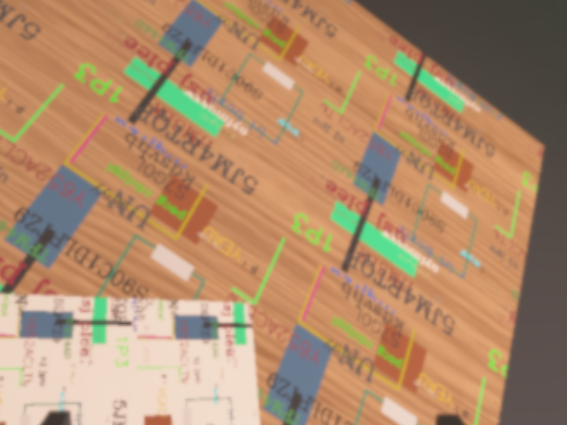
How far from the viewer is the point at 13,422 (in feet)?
1.095

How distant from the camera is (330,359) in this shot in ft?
1.470

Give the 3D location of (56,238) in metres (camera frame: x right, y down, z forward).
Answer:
(-0.143, 0.016, 0.377)

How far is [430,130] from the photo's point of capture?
58.6 centimetres

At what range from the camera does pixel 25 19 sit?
41.4cm

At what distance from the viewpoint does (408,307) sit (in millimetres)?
499

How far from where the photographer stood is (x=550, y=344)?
5.233 ft

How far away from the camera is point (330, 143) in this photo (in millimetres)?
518

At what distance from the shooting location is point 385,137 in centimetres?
55.3

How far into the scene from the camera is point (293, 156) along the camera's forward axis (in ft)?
1.620
